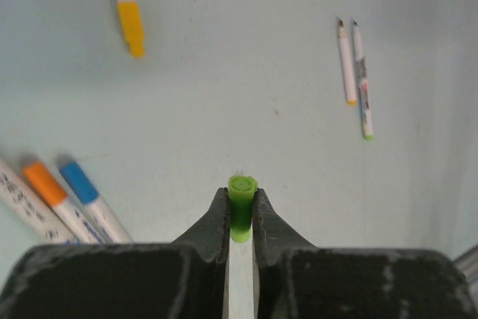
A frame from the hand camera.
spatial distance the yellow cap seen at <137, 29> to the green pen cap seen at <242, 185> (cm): 14
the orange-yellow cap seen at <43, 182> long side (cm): 3
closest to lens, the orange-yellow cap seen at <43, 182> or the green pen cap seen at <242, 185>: green pen cap
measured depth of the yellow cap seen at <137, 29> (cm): 20
